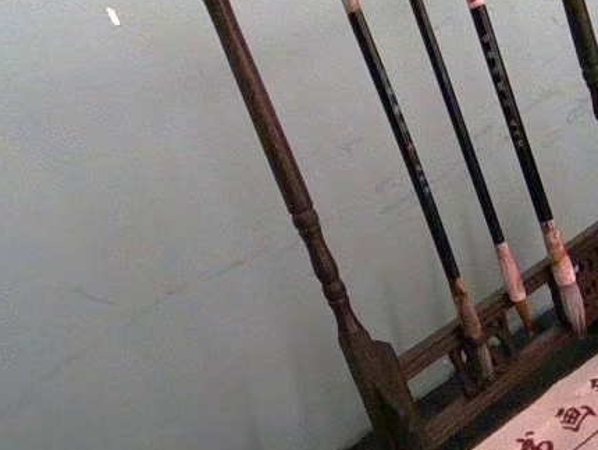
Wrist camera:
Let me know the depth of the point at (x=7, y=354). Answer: 312 mm
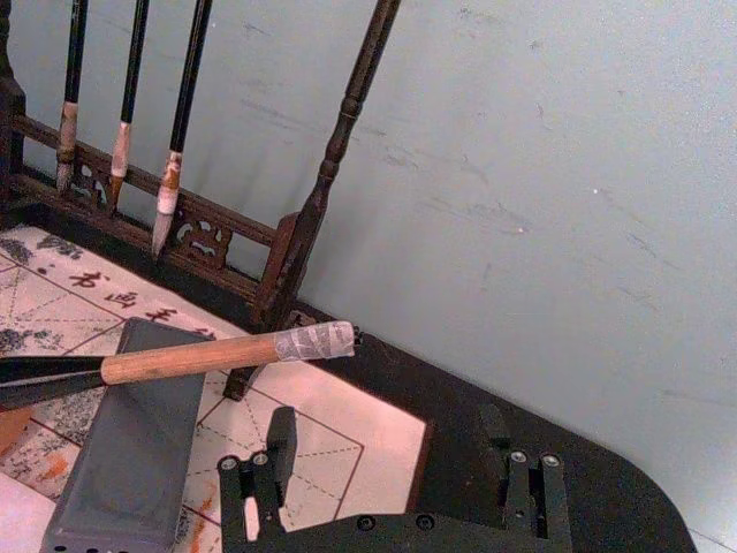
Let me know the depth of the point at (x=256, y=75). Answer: 393 mm
